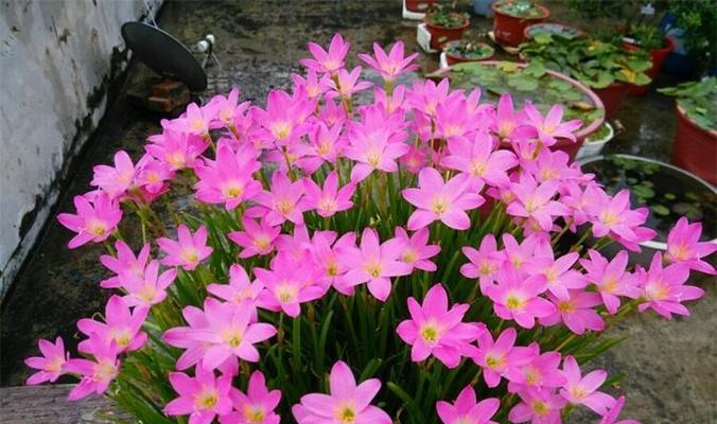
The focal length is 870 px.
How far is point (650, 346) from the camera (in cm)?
253.8
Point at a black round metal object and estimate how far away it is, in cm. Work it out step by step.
Location: (164, 54)
Edges: (123, 24), (206, 85)
Apparent span = √((206 - 123)² + (85 - 24)²) = 103 px
Physical span ≈ 40.3 cm
Depth = focal length · physical span / apparent span = 870 · 40.3 / 103 = 340.4 cm
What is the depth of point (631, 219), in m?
1.597
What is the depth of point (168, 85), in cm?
354.2
